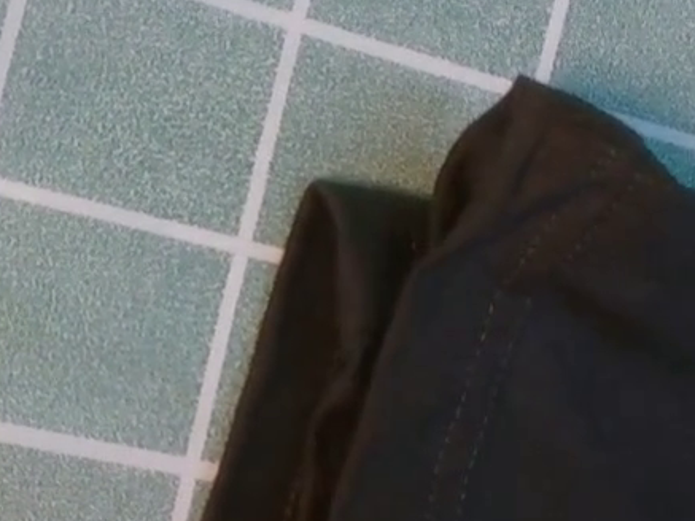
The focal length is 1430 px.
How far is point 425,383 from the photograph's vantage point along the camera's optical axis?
25.2cm

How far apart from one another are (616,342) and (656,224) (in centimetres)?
2.2

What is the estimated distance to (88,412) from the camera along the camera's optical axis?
0.241 metres

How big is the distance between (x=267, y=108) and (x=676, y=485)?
103 millimetres

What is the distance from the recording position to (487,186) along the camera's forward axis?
0.840 ft

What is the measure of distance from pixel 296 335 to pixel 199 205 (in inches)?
1.11

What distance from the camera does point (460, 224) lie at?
253 mm

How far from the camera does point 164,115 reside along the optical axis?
0.804 feet

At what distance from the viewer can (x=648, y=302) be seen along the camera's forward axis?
26.4 cm

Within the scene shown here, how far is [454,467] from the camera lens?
254 mm

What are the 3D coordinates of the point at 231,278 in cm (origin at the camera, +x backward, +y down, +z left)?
(-25.0, 0.3, 2.0)

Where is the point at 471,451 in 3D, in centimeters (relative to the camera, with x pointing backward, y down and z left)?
(-25.5, 3.4, -2.2)

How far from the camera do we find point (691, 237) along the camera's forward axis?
0.265 meters

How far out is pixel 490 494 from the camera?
0.257 m

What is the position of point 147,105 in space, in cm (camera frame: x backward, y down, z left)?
(-24.4, -2.6, 3.4)

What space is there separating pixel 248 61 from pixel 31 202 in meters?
0.045

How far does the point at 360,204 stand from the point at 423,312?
0.073 feet

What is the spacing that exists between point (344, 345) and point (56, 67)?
0.222 feet
